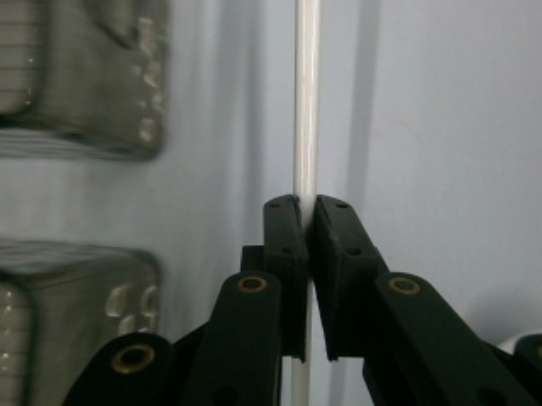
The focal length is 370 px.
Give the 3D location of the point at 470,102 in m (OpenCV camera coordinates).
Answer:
(0.080, -0.041, 0.146)

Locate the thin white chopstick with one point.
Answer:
(305, 102)

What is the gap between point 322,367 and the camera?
15.2 centimetres

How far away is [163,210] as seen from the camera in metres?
0.16

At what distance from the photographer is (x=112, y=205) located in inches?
6.43

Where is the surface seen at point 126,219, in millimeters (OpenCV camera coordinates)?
(-64, 7, 163)

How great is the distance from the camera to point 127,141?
0.13 metres

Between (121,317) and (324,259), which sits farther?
(121,317)

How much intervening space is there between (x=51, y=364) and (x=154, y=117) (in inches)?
3.87

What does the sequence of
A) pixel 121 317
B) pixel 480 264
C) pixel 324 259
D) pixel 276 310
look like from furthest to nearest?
pixel 480 264 → pixel 121 317 → pixel 324 259 → pixel 276 310

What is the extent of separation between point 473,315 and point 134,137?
0.491ft

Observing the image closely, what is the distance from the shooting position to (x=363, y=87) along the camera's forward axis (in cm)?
15.1

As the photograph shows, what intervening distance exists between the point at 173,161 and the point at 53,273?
7.5cm

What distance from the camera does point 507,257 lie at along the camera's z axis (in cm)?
14.5

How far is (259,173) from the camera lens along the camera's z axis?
15.6 centimetres

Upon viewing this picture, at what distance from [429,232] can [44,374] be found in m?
0.14

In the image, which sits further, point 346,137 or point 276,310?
point 346,137

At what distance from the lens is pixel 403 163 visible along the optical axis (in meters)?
0.15
